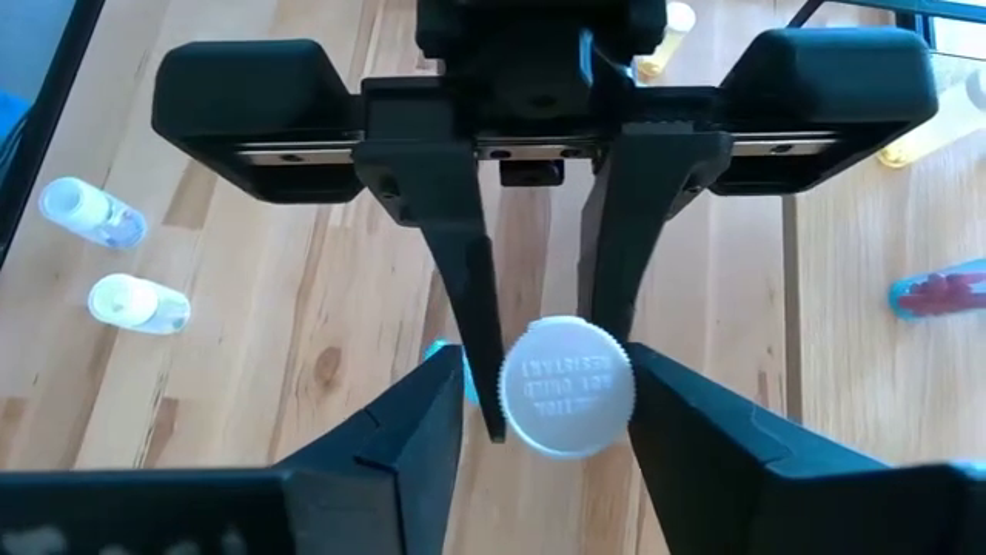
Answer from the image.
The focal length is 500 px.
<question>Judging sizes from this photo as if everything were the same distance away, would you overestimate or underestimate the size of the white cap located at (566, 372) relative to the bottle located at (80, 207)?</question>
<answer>overestimate</answer>
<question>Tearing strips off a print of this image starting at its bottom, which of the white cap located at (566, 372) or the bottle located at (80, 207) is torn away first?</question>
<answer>the white cap</answer>
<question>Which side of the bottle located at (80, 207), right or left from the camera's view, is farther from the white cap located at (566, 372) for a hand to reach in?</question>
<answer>left</answer>
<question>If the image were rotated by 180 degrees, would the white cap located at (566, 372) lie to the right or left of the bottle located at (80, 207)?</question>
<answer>left</answer>
